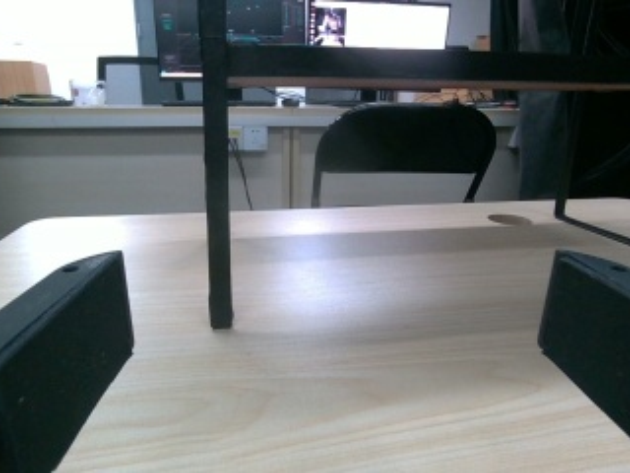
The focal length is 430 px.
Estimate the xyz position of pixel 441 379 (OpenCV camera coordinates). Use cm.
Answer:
(6.9, 7.8, 23.7)

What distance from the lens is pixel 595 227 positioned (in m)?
0.518

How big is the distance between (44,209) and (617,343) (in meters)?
1.630

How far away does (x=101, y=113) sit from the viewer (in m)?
1.345

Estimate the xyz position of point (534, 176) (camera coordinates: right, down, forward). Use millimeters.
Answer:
(738, -202, 1480)

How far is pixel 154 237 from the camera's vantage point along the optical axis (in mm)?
447

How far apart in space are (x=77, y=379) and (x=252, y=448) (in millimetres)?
133

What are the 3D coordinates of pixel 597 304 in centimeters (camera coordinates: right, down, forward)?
(5.2, 1.2, 8.1)

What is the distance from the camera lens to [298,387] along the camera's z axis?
0.226 m

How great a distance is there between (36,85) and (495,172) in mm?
3090

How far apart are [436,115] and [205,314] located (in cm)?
89.3

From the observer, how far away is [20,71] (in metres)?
2.917

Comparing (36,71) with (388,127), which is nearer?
(388,127)

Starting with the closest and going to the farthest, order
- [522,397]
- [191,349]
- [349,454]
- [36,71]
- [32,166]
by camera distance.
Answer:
[349,454] → [522,397] → [191,349] → [32,166] → [36,71]

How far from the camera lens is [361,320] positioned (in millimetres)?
295

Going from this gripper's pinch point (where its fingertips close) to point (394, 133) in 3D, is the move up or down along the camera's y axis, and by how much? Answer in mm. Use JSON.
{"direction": "up", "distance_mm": 256}

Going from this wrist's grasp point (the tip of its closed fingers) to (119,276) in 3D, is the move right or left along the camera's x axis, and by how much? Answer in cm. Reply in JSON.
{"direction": "left", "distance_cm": 4.5}

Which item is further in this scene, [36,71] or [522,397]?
[36,71]

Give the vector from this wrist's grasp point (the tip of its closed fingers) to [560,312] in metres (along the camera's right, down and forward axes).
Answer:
(0.047, 0.008, -0.023)

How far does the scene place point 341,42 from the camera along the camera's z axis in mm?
1791

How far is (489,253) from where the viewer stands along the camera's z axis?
43.3 centimetres

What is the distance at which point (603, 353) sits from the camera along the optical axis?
0.261 ft

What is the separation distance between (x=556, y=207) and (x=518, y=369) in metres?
0.389

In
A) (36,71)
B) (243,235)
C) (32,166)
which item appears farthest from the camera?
(36,71)

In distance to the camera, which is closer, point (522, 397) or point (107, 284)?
point (107, 284)

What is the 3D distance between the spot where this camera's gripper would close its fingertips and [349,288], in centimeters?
23.3

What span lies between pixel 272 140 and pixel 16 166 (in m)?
0.848
